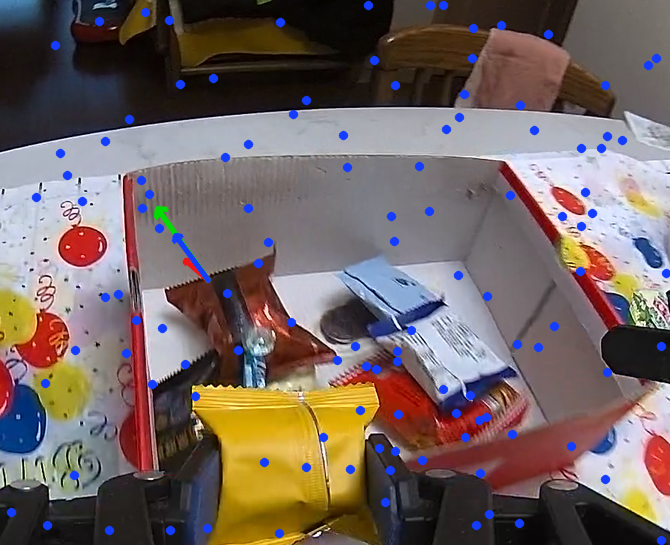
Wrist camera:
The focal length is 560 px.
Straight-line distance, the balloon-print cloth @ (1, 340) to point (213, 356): 16.2 centimeters.
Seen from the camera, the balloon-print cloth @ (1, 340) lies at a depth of 34.1 centimeters.
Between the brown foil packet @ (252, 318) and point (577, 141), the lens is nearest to the brown foil packet @ (252, 318).
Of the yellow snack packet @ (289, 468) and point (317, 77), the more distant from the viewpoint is point (317, 77).
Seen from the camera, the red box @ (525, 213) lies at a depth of 39.3 centimeters.
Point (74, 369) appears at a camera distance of 34.5 centimeters.
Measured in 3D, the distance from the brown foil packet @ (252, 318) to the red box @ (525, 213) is 21.0 centimeters.
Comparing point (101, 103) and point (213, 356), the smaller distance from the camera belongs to point (213, 356).
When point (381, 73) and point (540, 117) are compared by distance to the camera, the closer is point (540, 117).
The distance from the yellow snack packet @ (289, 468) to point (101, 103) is 209.9 centimeters.
